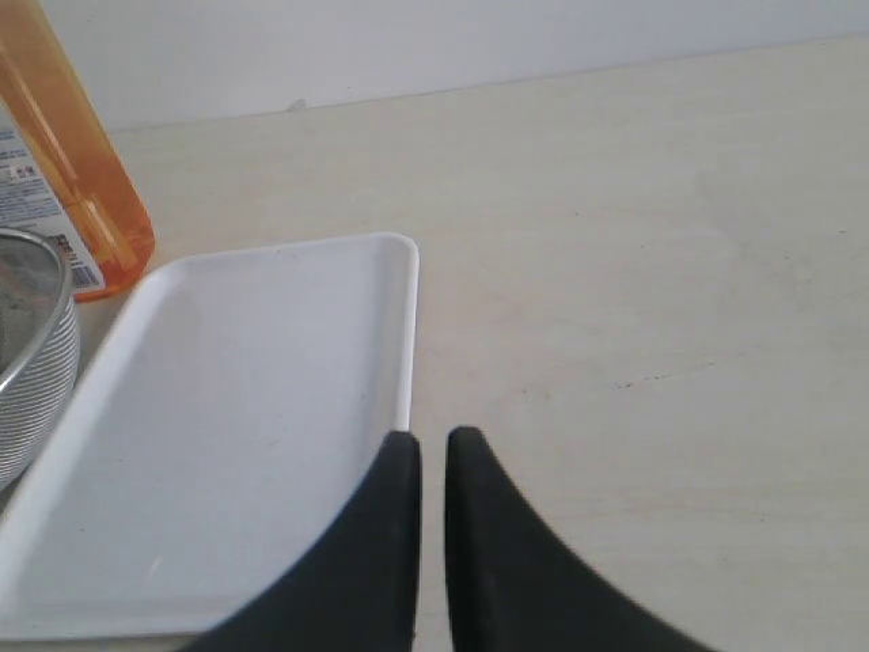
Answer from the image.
**In a selfie-style mirrored version of this photo, is the white tray at (242, 393) on the left side?**
no

**Suppose a fan blew on the bottle at (68, 190) from the side that faces the centre of the picture. Which way would it get pushed, right or left?**
left

